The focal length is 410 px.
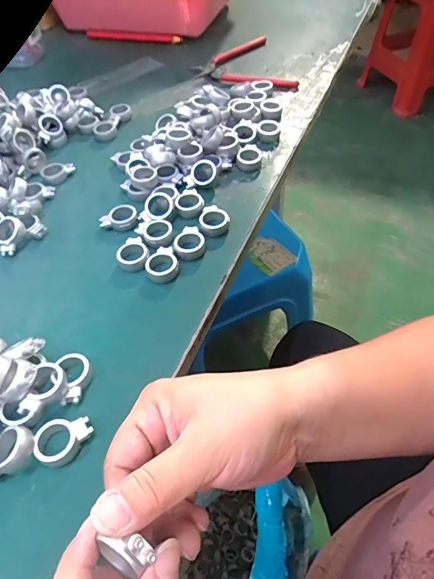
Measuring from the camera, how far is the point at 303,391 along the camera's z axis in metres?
0.21

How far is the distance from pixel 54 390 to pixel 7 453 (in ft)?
0.14

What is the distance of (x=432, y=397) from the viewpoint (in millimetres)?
249

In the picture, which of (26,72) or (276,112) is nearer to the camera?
(276,112)

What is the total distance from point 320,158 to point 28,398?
1508 millimetres

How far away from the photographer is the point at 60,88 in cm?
49.2

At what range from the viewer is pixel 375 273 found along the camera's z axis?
1.23 m

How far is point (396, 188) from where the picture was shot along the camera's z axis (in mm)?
1467

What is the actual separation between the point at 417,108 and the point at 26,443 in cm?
196.0

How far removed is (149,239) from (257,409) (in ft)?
0.65

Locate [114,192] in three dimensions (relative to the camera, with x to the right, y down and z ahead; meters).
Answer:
(-0.102, -0.097, 0.406)

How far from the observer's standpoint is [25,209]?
36.9cm

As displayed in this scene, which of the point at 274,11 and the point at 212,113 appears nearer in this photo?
the point at 212,113

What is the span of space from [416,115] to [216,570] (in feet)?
5.96

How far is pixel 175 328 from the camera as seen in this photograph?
0.992 feet

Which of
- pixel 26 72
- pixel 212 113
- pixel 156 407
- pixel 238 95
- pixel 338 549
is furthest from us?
pixel 26 72

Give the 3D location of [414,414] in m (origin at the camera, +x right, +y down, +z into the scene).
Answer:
(0.117, 0.074, 0.244)

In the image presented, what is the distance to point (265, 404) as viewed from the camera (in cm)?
19.6

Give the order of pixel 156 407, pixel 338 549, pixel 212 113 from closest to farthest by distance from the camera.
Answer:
pixel 156 407
pixel 338 549
pixel 212 113

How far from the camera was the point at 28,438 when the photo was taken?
24.2 centimetres

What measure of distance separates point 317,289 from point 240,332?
0.29m

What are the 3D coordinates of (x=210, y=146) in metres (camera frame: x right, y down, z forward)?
(-0.007, -0.141, 0.404)

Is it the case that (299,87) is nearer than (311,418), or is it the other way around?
(311,418)
